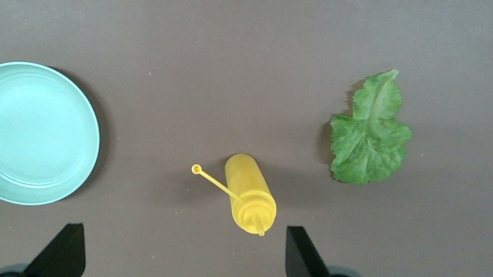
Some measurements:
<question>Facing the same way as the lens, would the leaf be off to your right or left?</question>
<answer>right</answer>
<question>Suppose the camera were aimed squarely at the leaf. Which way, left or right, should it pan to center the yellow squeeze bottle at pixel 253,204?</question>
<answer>left</answer>
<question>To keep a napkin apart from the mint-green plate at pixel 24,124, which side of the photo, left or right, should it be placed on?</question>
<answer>right</answer>
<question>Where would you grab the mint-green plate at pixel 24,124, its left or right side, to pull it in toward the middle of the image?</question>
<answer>right</answer>
